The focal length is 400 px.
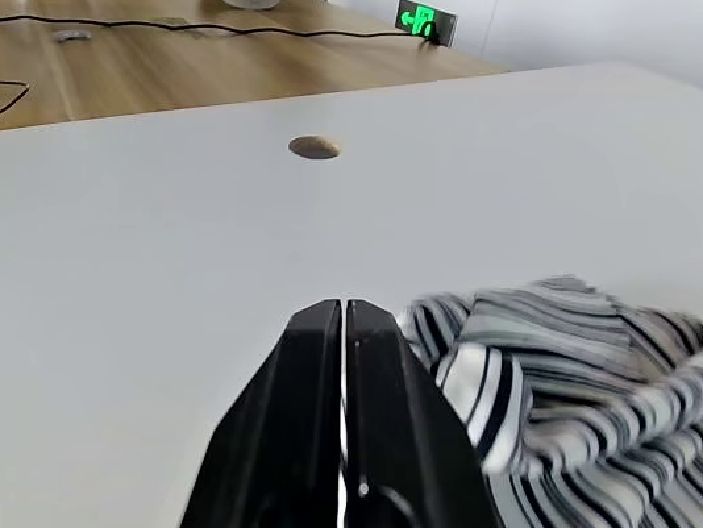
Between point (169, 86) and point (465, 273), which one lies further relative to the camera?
point (169, 86)

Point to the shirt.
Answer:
(591,403)

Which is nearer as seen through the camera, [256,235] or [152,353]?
[152,353]

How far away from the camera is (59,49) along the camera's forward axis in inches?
19.79

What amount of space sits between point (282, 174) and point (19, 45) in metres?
0.42

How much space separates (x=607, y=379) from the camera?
182mm

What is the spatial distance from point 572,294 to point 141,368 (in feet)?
0.74

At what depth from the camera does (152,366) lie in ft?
0.61

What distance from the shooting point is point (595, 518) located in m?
0.13

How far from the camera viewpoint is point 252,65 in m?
0.54

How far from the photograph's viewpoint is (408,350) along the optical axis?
0.07 meters

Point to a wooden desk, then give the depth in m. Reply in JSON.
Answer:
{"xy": [90, 73], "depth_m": 0.459}

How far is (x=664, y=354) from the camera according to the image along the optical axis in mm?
197

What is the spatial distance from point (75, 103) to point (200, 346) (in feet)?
1.10

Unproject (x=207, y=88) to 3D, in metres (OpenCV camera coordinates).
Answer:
(-0.161, -0.195, 0.466)

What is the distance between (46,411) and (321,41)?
26.19 inches

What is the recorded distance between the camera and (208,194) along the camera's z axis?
11.74 inches

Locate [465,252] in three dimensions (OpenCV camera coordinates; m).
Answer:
(0.081, -0.008, 0.281)

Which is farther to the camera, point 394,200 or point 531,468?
point 394,200
